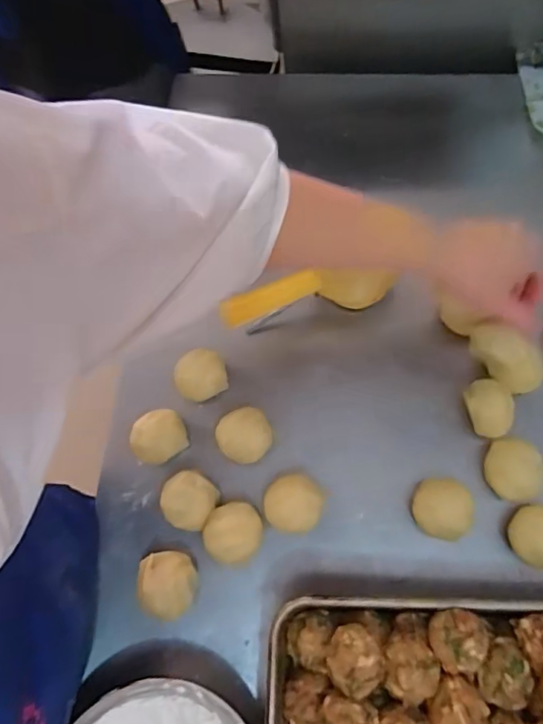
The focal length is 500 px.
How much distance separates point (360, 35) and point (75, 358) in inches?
25.01

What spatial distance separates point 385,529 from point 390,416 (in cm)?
12.0

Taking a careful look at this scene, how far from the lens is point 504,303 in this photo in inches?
16.73

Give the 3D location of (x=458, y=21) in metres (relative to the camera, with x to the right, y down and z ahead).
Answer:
(0.258, -0.470, 0.623)

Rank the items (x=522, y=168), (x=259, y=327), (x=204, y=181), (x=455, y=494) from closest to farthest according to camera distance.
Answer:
(x=204, y=181), (x=455, y=494), (x=259, y=327), (x=522, y=168)

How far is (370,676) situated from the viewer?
41.0 cm

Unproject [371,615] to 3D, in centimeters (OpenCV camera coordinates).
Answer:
(8.7, 21.3, 45.2)

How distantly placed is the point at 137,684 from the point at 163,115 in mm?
455

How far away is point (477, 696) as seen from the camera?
0.414 metres

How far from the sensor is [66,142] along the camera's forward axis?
0.751 ft

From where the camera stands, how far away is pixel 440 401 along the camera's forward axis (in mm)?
562

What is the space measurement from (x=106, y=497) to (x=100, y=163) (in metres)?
0.398

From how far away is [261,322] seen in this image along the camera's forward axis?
0.582m

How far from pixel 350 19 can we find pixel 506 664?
0.735 m

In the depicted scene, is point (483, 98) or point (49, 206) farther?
point (483, 98)

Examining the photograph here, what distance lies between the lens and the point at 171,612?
0.484m

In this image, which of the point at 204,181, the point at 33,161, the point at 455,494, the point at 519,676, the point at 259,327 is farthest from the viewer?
the point at 259,327

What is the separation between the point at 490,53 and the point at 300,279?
500mm

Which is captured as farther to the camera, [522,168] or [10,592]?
[522,168]

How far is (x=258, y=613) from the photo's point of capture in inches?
20.00

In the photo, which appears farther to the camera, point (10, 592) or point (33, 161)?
point (10, 592)

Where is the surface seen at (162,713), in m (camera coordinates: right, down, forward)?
(-0.089, 0.290, 0.465)

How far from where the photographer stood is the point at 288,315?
23.71 inches
